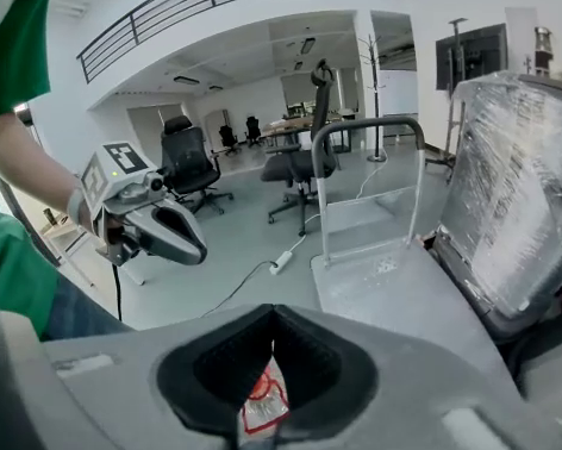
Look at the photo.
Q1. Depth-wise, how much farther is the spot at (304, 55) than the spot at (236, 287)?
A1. 2.38 metres.

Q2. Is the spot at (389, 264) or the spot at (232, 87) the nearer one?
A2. The spot at (389, 264).

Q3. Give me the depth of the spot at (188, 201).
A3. 2.33 metres.

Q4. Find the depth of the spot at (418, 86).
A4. 2.10 metres.

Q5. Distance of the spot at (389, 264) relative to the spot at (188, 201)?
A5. 2.42 metres.

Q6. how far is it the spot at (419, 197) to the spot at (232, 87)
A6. 6.05 metres.

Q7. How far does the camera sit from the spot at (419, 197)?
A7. 0.72 metres.

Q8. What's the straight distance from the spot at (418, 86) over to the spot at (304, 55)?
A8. 2.99 metres.

